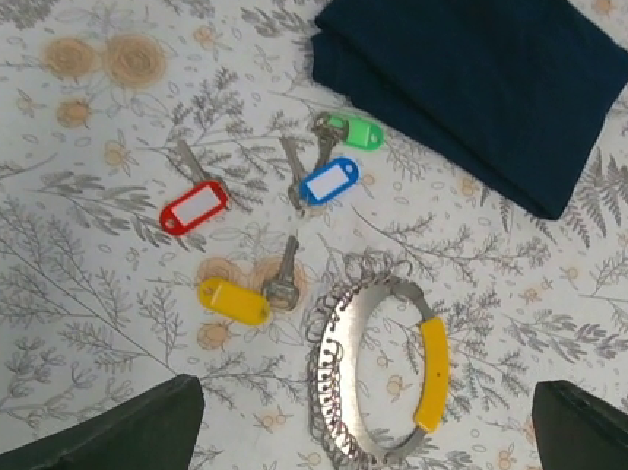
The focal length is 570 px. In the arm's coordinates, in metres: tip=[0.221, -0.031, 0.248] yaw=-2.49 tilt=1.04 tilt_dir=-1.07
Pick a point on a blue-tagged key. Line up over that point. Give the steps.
Blue-tagged key: at (338, 175)
Going straight down, the gripper lands at: (279, 398)
Offset right in the image ≈ 0.037 m
Offset up in the image ≈ 0.158 m
Image right, in the arm's axes = (cos(yaw), sin(yaw)) = (cos(-2.49), sin(-2.49)) = (-0.795, -0.606)
Image up, in the arm's axes = (-sin(yaw), cos(yaw)) = (0.606, -0.795)
Move = offset right · image right + offset up · image up = 0.037 · (-0.795, -0.606) + 0.158 · (0.606, -0.795) = (0.066, -0.148) m
New position = tip + move = (0.221, -0.031) + (0.066, -0.148) = (0.287, -0.179) m
Length of the move = √(0.066² + (-0.148)²) = 0.162 m
Lined up already (within 0.02 m)? 0.162 ≥ 0.02, so no
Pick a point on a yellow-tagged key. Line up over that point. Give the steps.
Yellow-tagged key: at (224, 297)
Going straight down, the gripper lands at: (279, 398)
Offset right in the image ≈ -0.039 m
Offset up in the image ≈ 0.066 m
Image right, in the arm's axes = (cos(yaw), sin(yaw)) = (cos(-2.49), sin(-2.49)) = (-0.795, -0.606)
Image up, in the arm's axes = (-sin(yaw), cos(yaw)) = (0.606, -0.795)
Move = offset right · image right + offset up · image up = -0.039 · (-0.795, -0.606) + 0.066 · (0.606, -0.795) = (0.071, -0.029) m
New position = tip + move = (0.221, -0.031) + (0.071, -0.029) = (0.292, -0.060) m
Length of the move = √(0.071² + (-0.029)²) = 0.077 m
Lined up already (within 0.02 m)? 0.077 ≥ 0.02, so no
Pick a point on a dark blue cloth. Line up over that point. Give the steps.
Dark blue cloth: at (468, 54)
Going straight down, the gripper lands at: (279, 398)
Offset right in the image ≈ 0.129 m
Offset up in the image ≈ 0.252 m
Image right, in the arm's axes = (cos(yaw), sin(yaw)) = (cos(-2.49), sin(-2.49)) = (-0.795, -0.606)
Image up, in the arm's axes = (-sin(yaw), cos(yaw)) = (0.606, -0.795)
Move = offset right · image right + offset up · image up = 0.129 · (-0.795, -0.606) + 0.252 · (0.606, -0.795) = (0.050, -0.279) m
New position = tip + move = (0.221, -0.031) + (0.050, -0.279) = (0.271, -0.310) m
Length of the move = √(0.050² + (-0.279)²) = 0.283 m
Lined up already (within 0.02 m)? 0.283 ≥ 0.02, so no
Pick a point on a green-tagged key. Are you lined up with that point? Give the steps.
Green-tagged key: at (364, 135)
Going straight down, the gripper lands at: (279, 398)
Offset right in the image ≈ 0.056 m
Offset up in the image ≈ 0.192 m
Image right, in the arm's axes = (cos(yaw), sin(yaw)) = (cos(-2.49), sin(-2.49)) = (-0.795, -0.606)
Image up, in the arm's axes = (-sin(yaw), cos(yaw)) = (0.606, -0.795)
Move = offset right · image right + offset up · image up = 0.056 · (-0.795, -0.606) + 0.192 · (0.606, -0.795) = (0.072, -0.187) m
New position = tip + move = (0.221, -0.031) + (0.072, -0.187) = (0.293, -0.218) m
Length of the move = √(0.072² + (-0.187)²) = 0.200 m
Lined up (within 0.02 m)? 0.200 ≥ 0.02, so no
